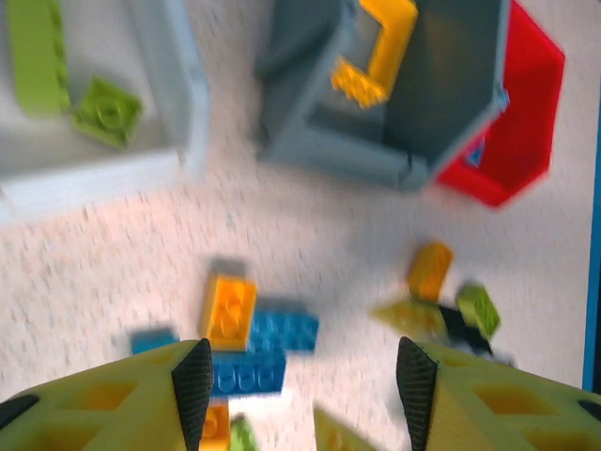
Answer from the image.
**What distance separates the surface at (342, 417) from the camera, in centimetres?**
34.9cm

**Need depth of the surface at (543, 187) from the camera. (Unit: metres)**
0.532m

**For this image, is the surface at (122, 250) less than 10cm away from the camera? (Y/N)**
N

